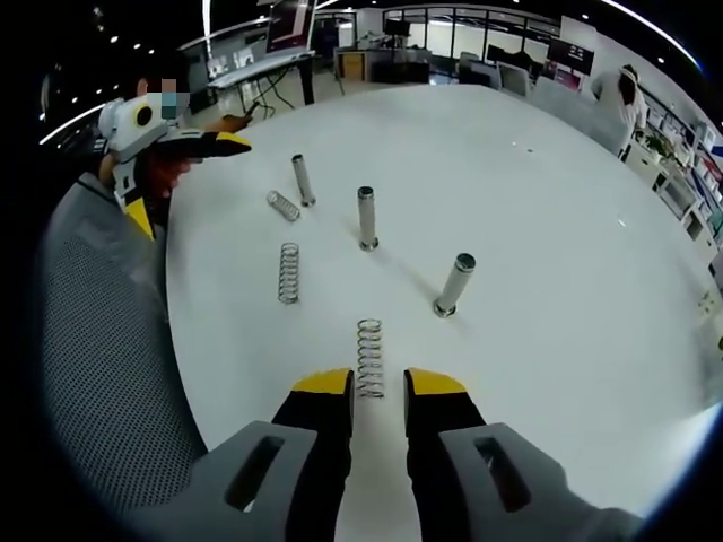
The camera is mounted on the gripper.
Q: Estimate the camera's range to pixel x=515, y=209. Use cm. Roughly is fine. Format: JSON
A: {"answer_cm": 23}
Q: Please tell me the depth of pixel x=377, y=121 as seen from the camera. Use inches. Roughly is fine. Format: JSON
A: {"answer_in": 16}
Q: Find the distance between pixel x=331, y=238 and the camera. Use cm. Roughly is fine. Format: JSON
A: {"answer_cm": 22}
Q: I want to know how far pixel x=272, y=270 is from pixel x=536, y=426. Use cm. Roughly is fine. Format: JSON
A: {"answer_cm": 24}
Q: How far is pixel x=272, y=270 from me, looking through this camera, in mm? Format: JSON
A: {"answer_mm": 197}
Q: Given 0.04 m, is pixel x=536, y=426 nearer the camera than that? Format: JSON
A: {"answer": false}
